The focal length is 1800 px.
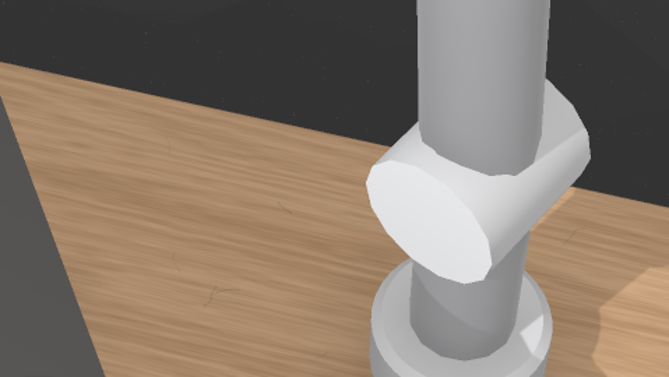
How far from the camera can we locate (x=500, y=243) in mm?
616

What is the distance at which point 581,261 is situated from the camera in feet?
2.542

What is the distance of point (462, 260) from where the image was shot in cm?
62.7

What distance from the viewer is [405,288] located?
0.724 metres

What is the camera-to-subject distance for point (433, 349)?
70.5cm

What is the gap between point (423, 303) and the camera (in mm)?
687

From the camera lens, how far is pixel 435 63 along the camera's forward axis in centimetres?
57.8

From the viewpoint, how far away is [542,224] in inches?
30.97

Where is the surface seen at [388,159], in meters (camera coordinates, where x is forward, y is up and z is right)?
(0.618, 0.010, 0.019)

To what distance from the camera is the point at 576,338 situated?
2.466ft
